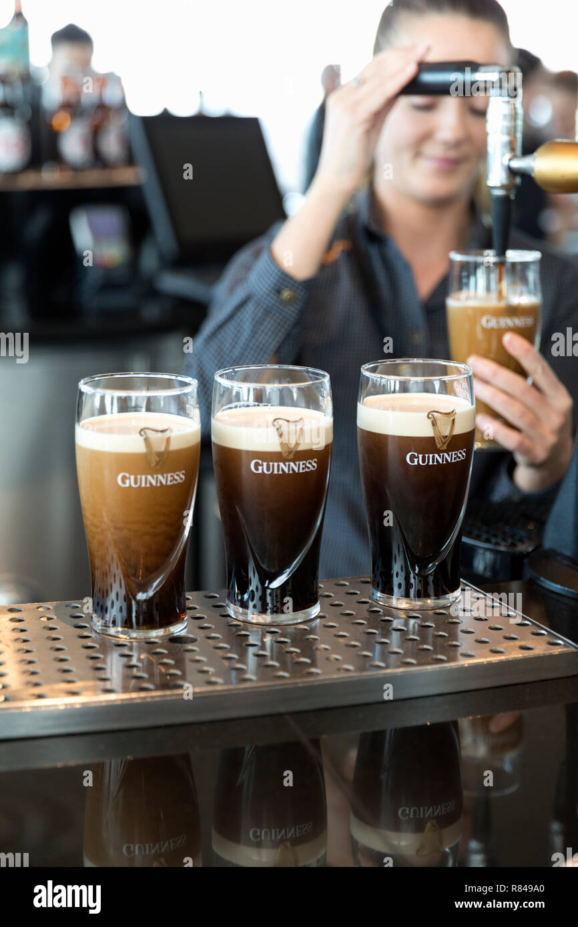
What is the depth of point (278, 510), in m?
0.85
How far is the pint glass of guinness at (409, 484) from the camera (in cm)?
87.9
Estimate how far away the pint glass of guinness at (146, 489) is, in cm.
80.8
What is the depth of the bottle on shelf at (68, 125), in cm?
348.0
